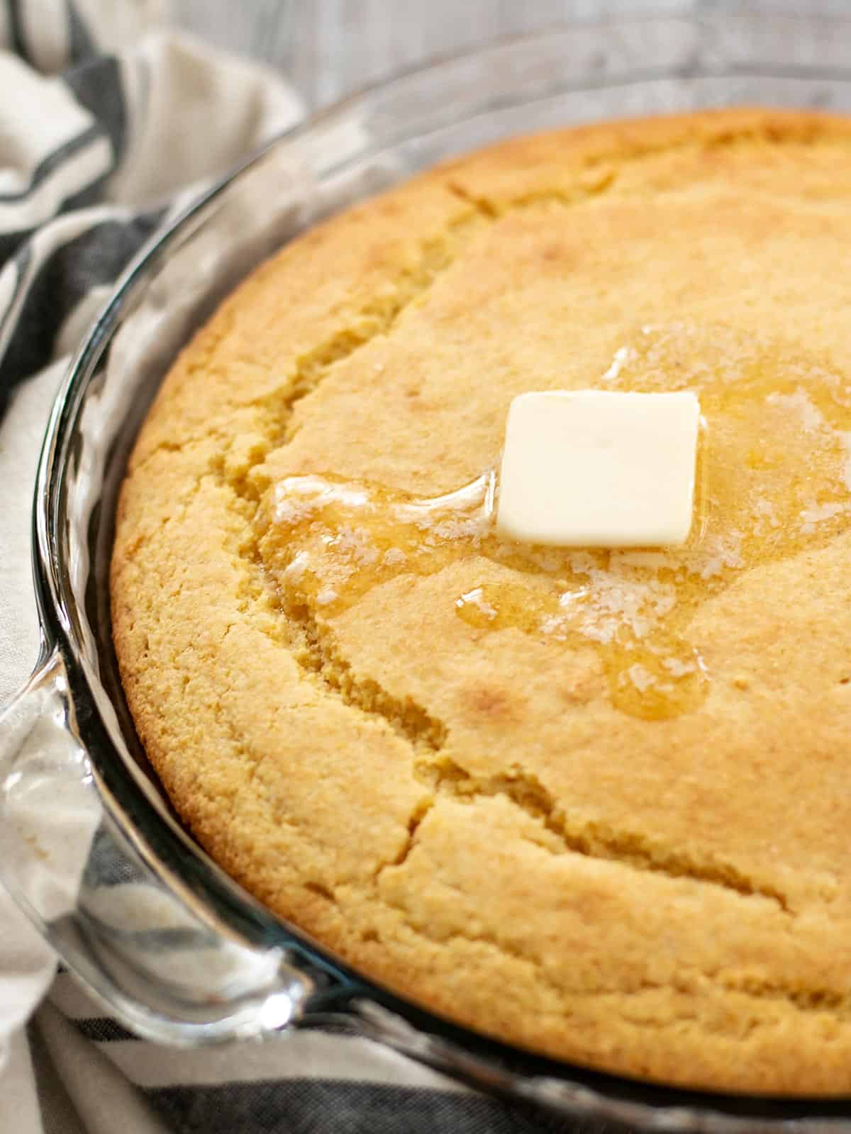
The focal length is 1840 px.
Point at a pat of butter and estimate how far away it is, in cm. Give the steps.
Pixel: (599, 470)
Endpoints: (499, 481), (695, 458)
Apparent span = sqrt((695 - 499)^2 + (481 - 458)^2) = 197 px
Actual span ≈ 3.6 cm
Depth = focal length * actual span / apparent span = 1840 * 3.6 / 197 = 33.6 cm
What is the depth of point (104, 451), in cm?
39.2
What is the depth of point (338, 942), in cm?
31.4
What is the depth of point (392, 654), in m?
0.335
